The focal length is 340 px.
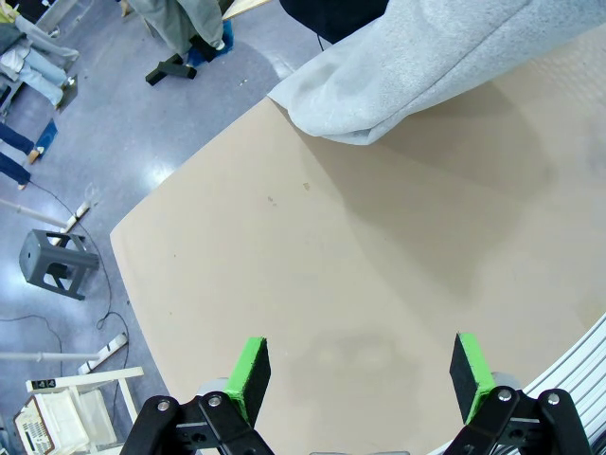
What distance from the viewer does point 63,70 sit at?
238.8 centimetres

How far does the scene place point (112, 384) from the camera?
153.7 centimetres

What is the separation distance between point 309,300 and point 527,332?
0.965 feet

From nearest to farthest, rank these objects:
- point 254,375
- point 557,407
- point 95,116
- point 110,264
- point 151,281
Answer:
point 557,407
point 254,375
point 151,281
point 110,264
point 95,116

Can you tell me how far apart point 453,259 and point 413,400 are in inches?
7.33

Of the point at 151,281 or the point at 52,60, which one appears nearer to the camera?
the point at 151,281

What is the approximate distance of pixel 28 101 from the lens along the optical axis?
9.304 feet

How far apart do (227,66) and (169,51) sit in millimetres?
612

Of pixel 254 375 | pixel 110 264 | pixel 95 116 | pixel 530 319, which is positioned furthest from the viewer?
pixel 95 116

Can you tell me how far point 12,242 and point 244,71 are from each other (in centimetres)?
255.7

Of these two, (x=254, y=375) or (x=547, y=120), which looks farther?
(x=547, y=120)

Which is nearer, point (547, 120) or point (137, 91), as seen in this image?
point (547, 120)

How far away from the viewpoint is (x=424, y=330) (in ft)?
1.303

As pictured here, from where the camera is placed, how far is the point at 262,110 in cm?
55.1

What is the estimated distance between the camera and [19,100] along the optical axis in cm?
300.2

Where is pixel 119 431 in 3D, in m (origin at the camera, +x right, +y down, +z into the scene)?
(-0.995, 1.092, 1.459)

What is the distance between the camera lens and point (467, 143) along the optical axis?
0.427m

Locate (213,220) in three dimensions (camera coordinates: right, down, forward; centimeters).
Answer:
(-14.0, -1.8, 53.3)

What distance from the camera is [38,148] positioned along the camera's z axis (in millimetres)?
2320

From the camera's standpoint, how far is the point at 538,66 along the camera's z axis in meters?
0.408

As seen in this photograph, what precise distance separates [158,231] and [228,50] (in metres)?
1.647

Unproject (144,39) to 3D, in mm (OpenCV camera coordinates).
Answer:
(-1232, -1504, 2187)

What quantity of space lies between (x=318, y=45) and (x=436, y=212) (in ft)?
4.932
